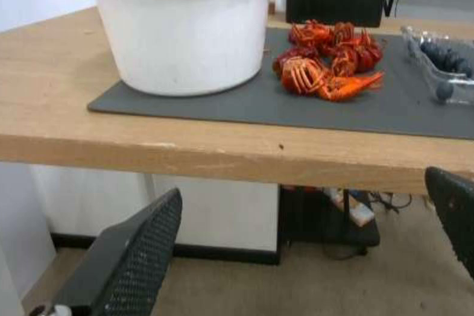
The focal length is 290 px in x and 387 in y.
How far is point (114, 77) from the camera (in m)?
0.398
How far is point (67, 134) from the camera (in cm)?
29.3
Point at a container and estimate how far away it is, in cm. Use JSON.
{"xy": [186, 27], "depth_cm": 30.5}
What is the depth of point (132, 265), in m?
0.082
